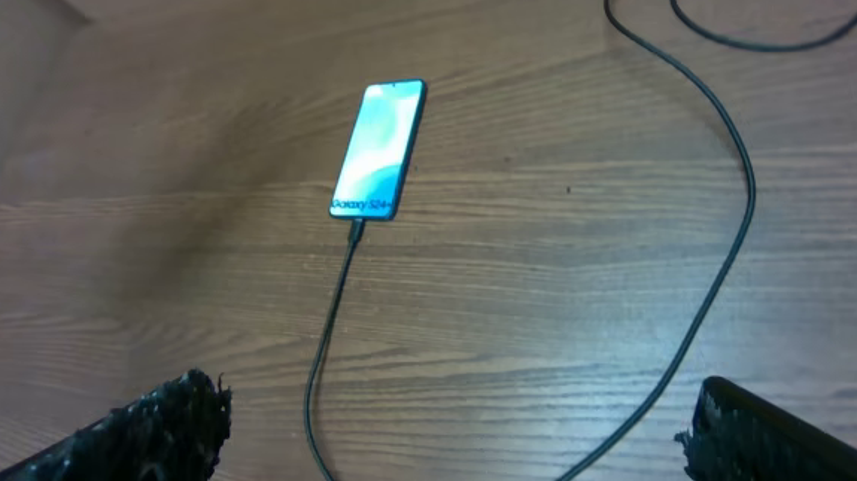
**Question:** Tell me whether the phone sits left of the fingers. True or false?
**Answer:** True.

**Question:** How far ahead of the fingertips is the phone, measured along the gripper's pointing direction in centimetres? Reply in plain English.
**Answer:** The gripper's remaining advance to be level with the phone is 37.6 centimetres.

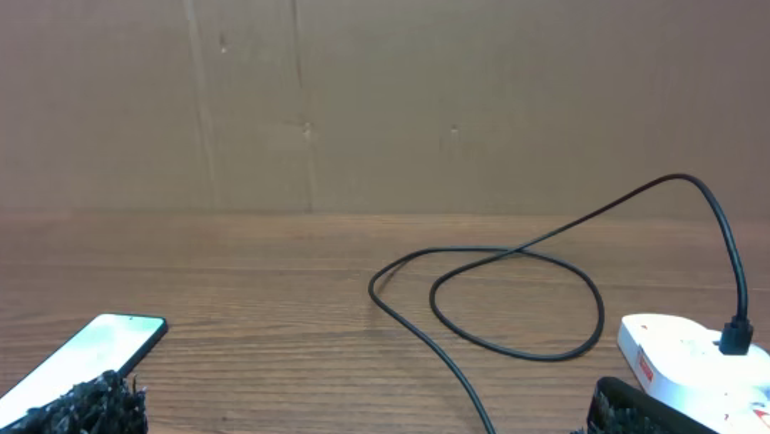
**Question:** Tell me whether the white adapter sits left of the fingers. True or false?
**Answer:** False.

**Question:** How far ahead of the fingertips is the white adapter, measured along the gripper's pointing direction in centimetres? Reply in plain English.
**Answer:** The gripper's remaining advance to be level with the white adapter is 13.5 centimetres.

